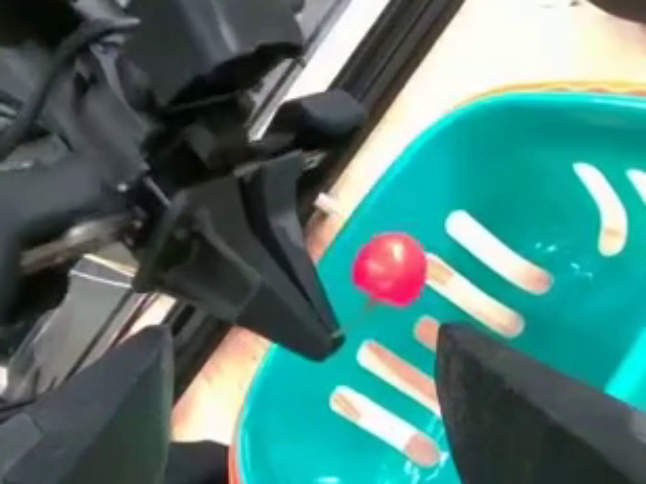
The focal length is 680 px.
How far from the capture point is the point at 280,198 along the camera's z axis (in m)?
0.266

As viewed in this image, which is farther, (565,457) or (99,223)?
(99,223)

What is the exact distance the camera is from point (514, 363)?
91 millimetres

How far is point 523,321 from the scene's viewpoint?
357mm

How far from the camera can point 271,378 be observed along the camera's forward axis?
0.319 metres

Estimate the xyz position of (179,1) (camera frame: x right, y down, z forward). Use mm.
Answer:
(-46, -77, 212)

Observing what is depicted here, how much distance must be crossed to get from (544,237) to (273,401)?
0.521 feet

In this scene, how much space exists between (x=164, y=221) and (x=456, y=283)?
17.1 cm

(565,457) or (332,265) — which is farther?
(332,265)

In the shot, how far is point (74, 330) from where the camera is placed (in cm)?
326.6

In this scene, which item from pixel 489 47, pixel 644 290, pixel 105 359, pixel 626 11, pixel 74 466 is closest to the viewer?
pixel 74 466

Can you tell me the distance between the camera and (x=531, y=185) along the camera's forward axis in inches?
13.43

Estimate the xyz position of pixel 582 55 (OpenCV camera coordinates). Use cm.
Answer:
(15.6, -11.4, 43.2)

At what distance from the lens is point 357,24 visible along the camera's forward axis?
2.234 ft

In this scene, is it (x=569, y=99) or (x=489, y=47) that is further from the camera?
(x=489, y=47)

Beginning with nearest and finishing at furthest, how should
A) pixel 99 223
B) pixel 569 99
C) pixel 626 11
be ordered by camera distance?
pixel 99 223
pixel 569 99
pixel 626 11

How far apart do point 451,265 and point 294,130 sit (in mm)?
135

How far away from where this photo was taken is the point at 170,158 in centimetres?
24.7

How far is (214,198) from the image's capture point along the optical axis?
0.818 ft

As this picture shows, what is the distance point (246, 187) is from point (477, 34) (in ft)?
1.077

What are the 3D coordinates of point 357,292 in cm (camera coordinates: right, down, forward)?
(1.6, 2.4, 33.5)

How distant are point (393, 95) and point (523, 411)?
500 millimetres

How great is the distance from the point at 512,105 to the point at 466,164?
37 mm
